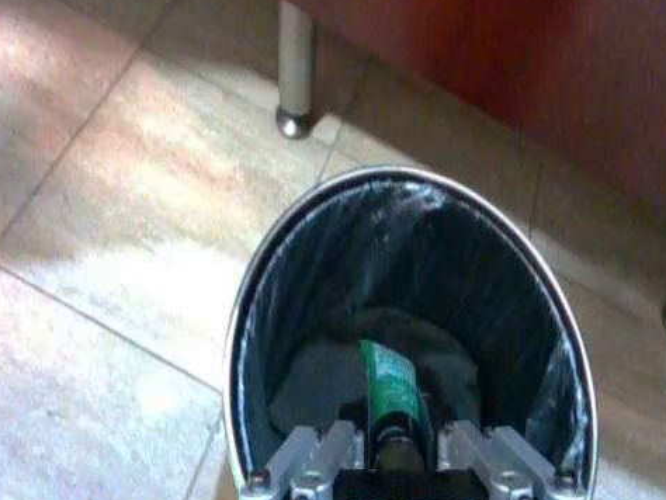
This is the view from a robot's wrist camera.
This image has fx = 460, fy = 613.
point column 162, row 424 camera depth: 19.9 inches
point column 167, row 181 z-depth: 24.1 inches
point column 188, row 347 depth (from camera): 21.2 inches
point column 188, row 347 distance from point column 495, row 61: 15.8 inches
